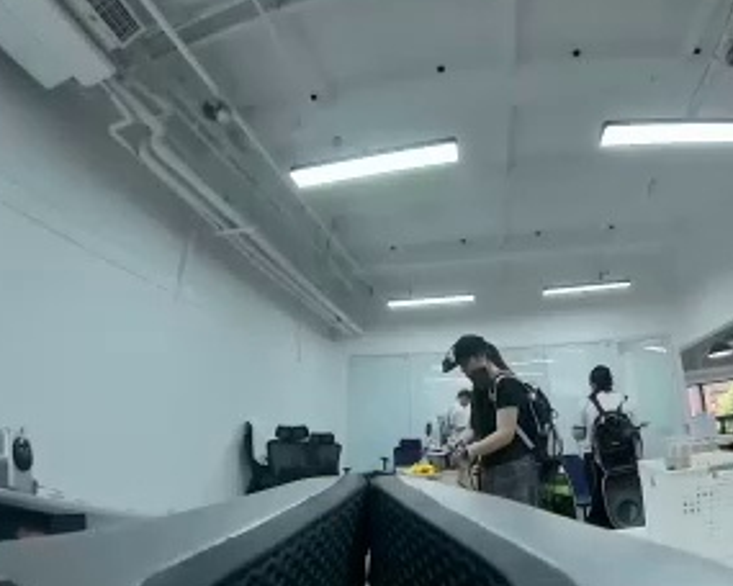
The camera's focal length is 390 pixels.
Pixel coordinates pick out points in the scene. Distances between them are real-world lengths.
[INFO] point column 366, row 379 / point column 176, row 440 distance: 3.8 m
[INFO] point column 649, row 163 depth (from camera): 3.5 m
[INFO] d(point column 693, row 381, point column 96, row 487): 8.4 m
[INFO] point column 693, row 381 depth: 5.6 m
